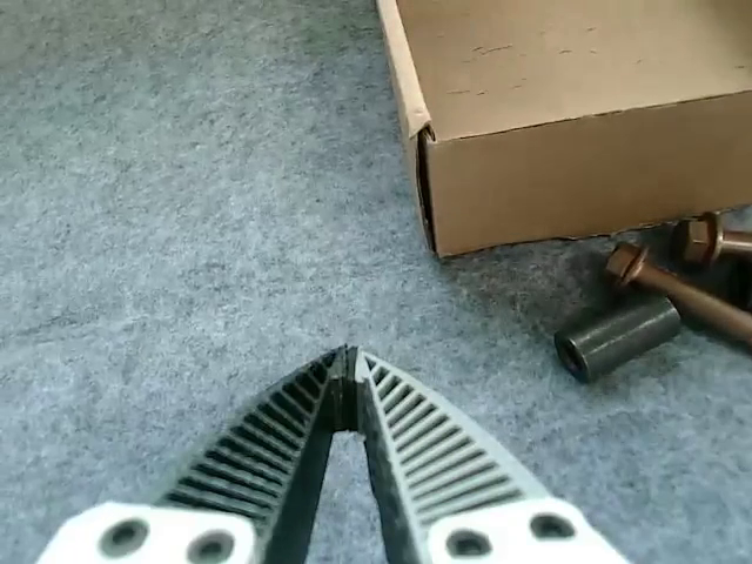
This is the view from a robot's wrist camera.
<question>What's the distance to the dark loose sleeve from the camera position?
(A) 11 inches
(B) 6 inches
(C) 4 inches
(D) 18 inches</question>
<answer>B</answer>
